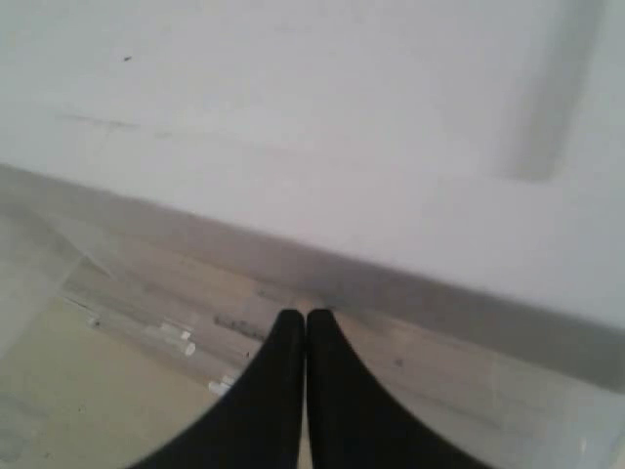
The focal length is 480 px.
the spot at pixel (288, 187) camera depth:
8.8 centimeters
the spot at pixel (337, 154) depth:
9.4 centimeters
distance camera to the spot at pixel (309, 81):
11.2 centimeters
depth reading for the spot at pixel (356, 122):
9.8 centimeters
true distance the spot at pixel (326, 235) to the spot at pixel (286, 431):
2.9 centimeters
